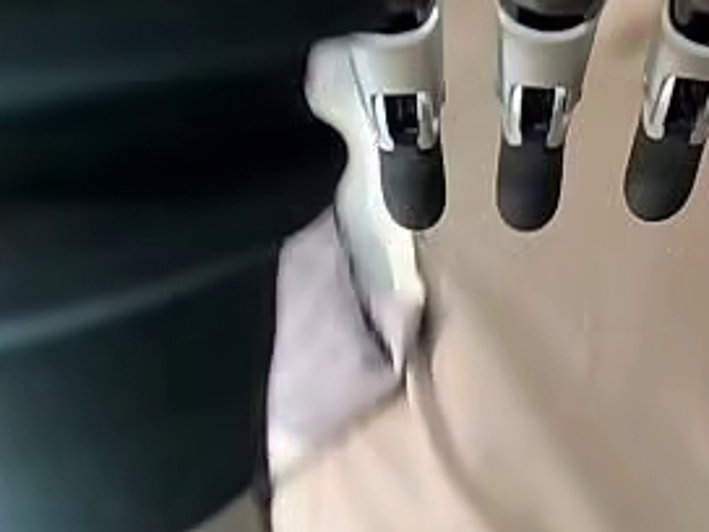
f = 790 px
### distance camera the spot at pixel (559,63)
Answer in centimeters.
Looks like 14.4 cm.

### From this vantage point, how far off is the spot at pixel (423,95) (centimeters)?
Depth: 14.5 cm.

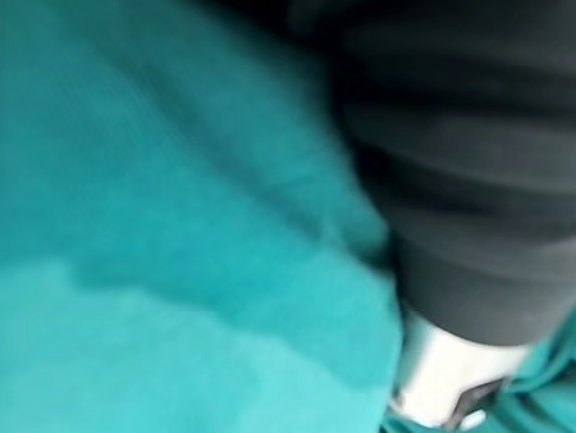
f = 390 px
### distance camera the spot at pixel (475,405)
Answer in centimeters.
Looks like 8.3 cm.

### From this vantage point, how far off is the spot at pixel (521,36) (centimeters)?
Depth: 4.4 cm.

